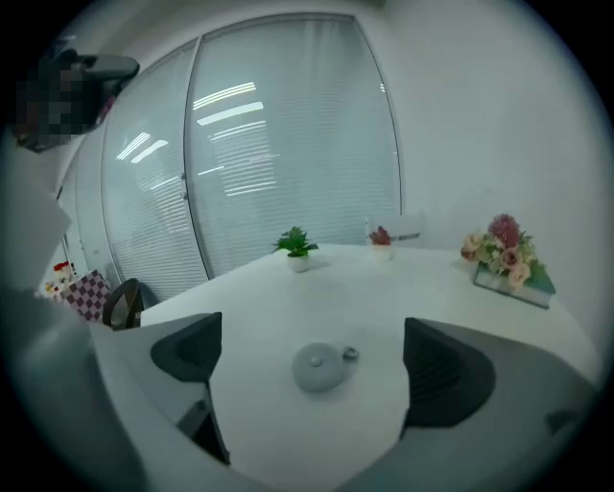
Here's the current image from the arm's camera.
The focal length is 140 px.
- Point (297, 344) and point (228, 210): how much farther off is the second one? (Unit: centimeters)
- about 47.4 cm
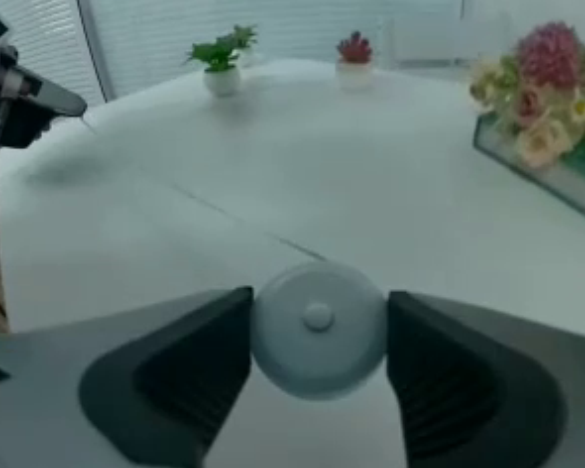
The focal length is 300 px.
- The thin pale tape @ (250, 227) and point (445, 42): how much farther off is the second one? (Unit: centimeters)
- about 34.1 cm
